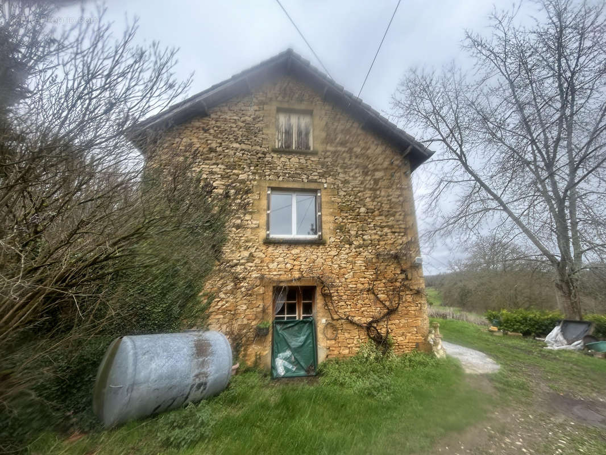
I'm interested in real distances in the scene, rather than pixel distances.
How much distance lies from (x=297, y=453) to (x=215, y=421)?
127cm

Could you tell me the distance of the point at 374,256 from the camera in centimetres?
711

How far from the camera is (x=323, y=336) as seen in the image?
6504 millimetres

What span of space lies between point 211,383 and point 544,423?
5531mm

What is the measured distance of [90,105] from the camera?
2.95m

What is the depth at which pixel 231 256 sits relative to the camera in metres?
6.45

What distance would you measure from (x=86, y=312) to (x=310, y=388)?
4.07m

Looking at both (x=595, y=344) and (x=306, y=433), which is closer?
(x=306, y=433)

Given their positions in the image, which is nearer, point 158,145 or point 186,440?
point 186,440

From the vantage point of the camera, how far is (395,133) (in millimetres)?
7824

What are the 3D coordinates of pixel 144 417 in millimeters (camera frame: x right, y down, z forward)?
(-2191, 2622, 3609)

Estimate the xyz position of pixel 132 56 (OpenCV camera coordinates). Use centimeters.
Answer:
(-203, -204, 312)

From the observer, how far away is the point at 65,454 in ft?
9.46

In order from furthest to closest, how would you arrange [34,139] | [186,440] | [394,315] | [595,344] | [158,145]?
[595,344] > [394,315] > [158,145] > [186,440] > [34,139]

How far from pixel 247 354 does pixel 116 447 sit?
3.13 meters

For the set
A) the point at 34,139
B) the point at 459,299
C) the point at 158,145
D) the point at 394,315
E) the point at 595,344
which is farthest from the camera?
the point at 459,299

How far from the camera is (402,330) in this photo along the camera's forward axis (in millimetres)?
6855

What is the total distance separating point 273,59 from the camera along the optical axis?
7.69 metres

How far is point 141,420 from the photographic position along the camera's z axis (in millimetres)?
3584

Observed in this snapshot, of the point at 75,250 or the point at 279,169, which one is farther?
the point at 279,169

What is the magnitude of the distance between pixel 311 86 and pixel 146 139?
598cm

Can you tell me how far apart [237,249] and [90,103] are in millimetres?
4138

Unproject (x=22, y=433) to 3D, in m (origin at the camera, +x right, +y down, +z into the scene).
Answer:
(-3.15, 2.31, 2.94)
